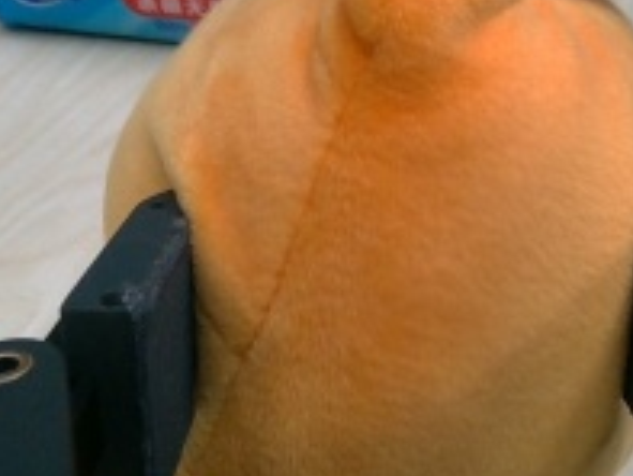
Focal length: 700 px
Q: What is the distance between the camera and the orange plush toy at (416, 268) (mm)? Roughly is fine. Write numbers in words.
A: seventy-six millimetres
Q: What is the distance between the camera and point (114, 348) (mm)? Roughly is fine. Write numbers in words.
A: sixty-nine millimetres
Q: What is the distance between the camera and point (496, 320) (mm)? Roughly is fine. Write numbers in words.
A: seventy-seven millimetres
Q: What is the distance between the camera and point (268, 178) (mm)? Roughly is fine. Write numbers in words.
A: eighty millimetres
Q: What is the distance between the camera and point (17, 249) (mm)? Roughly is fine. Write numbers in words.
A: two hundred twenty millimetres
Q: What is the distance between the camera and point (515, 348) (mm)? Roughly is fine. Write numbers in words.
A: seventy-seven millimetres
